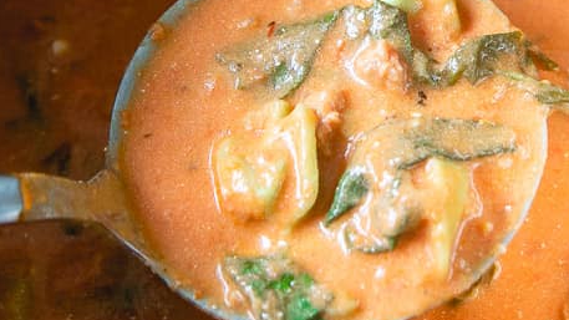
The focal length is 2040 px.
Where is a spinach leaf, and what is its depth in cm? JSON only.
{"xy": [406, 155], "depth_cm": 40.7}
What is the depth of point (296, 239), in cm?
40.6
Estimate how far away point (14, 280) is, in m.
0.430
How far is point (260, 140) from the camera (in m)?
0.413
